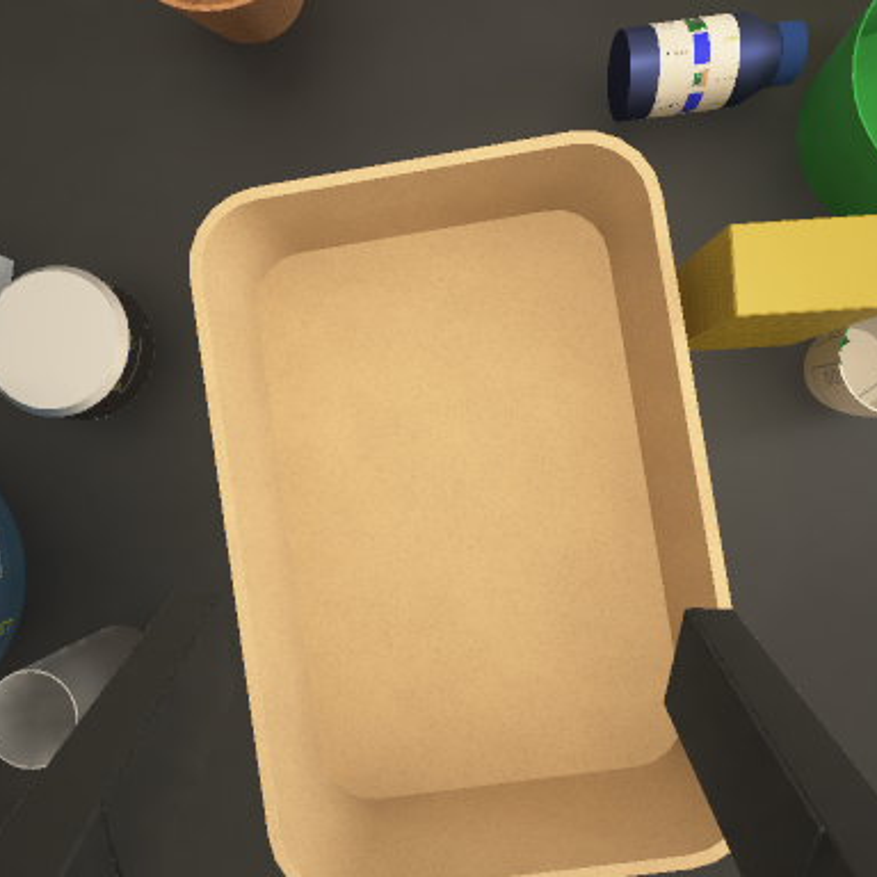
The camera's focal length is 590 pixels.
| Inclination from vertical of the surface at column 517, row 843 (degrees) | 0 deg |
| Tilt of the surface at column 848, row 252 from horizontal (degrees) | 0 deg |
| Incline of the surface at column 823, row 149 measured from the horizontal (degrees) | 84 deg |
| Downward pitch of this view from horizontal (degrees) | 87 deg |
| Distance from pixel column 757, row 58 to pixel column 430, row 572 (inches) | 12.7in |
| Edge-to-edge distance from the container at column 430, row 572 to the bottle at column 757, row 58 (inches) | 1.8in |
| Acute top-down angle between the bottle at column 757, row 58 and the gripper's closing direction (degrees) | 8 deg |
